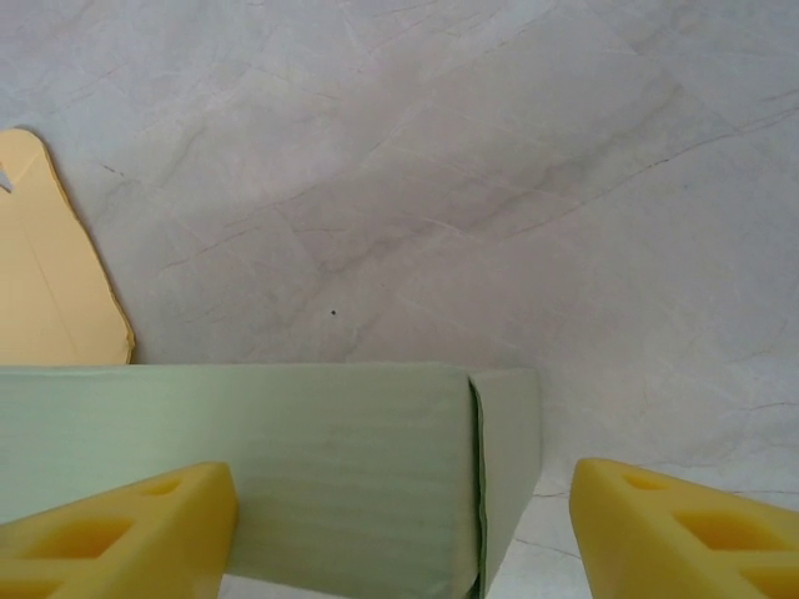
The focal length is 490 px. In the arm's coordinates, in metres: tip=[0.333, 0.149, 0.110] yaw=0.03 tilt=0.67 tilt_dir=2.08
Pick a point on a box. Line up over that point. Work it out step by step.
Box: at (312, 463)
Going straight down, the gripper lands at: (401, 486)
Offset right in the picture ~ -0.015 m
Offset up in the picture ~ 0.004 m
Picture right, in the arm's axes = (cos(yaw), sin(yaw)) = (cos(0.03), sin(0.03)) = (1.000, 0.030)
Picture up, in the arm's axes = (-sin(yaw), cos(yaw)) = (-0.030, 1.000)
Move = offset right * picture right + offset up * picture up = -0.015 * (1.000, 0.030) + 0.004 * (-0.030, 1.000) = (-0.015, 0.004) m
Target = tip + move = (0.333, 0.149) + (-0.015, 0.004) = (0.318, 0.153) m
Distance to move = sqrt((-0.015)**2 + 0.004**2) = 0.016 m
Already lined up (within 0.02 m)? 0.016 < 0.02, so yes
